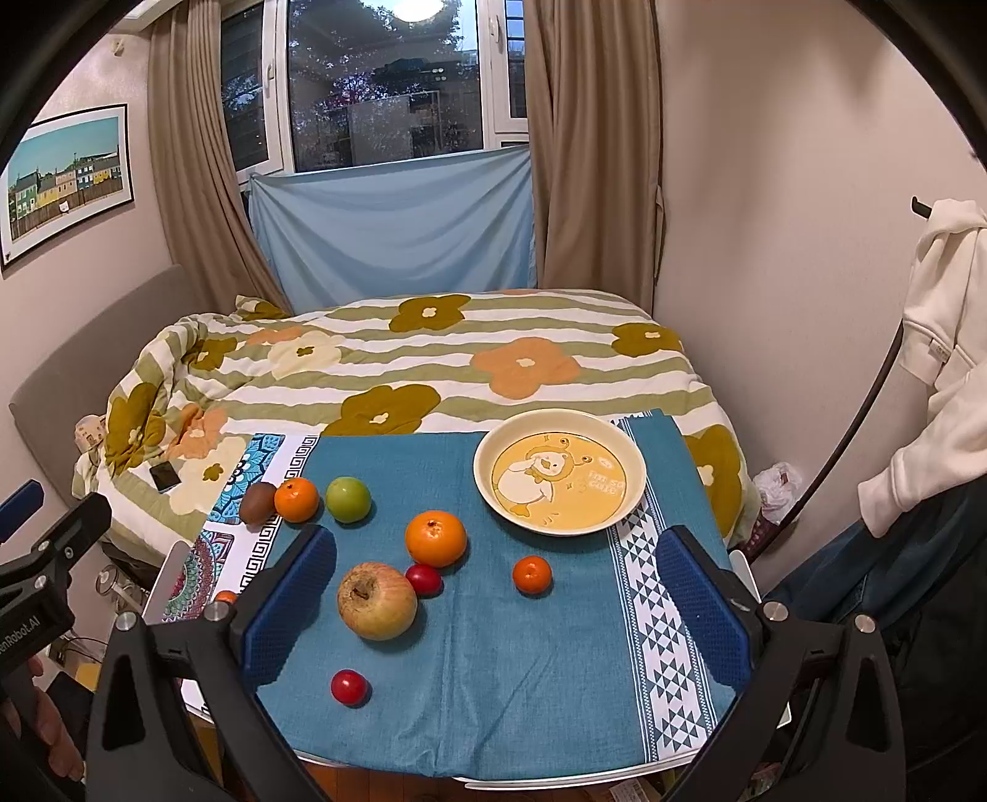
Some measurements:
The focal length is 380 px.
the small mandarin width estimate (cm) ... 3.6
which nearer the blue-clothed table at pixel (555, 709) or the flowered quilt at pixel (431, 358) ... blue-clothed table
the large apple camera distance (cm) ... 27.6
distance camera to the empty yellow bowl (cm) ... 44.4
